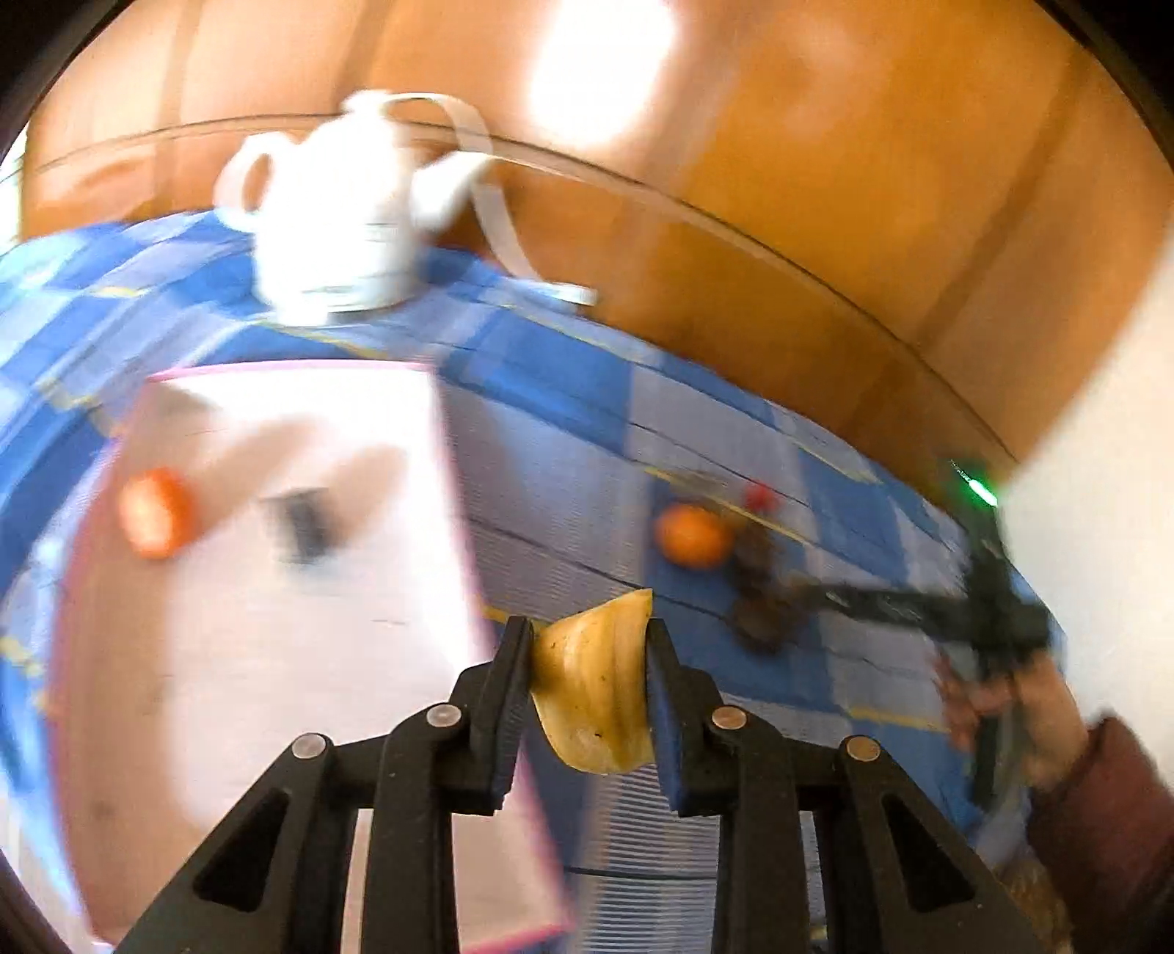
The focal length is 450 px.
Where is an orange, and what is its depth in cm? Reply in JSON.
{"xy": [695, 538], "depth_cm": 26.5}
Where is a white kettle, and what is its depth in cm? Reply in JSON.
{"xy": [340, 220], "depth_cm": 24.2}
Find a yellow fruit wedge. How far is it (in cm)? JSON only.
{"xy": [588, 657], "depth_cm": 10.6}
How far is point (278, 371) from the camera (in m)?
0.217
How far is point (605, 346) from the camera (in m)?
0.434
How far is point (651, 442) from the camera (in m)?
0.357
